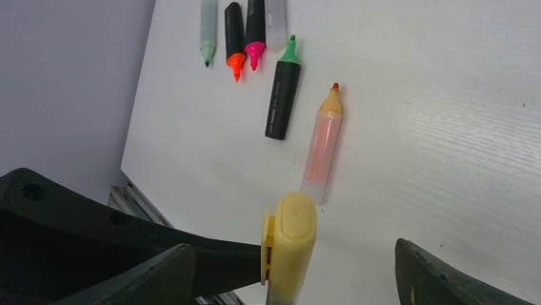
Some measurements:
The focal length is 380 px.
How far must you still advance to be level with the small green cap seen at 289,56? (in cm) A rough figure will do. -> I'd say 25 centimetres.
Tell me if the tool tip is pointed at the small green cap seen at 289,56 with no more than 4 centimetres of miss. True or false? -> False.
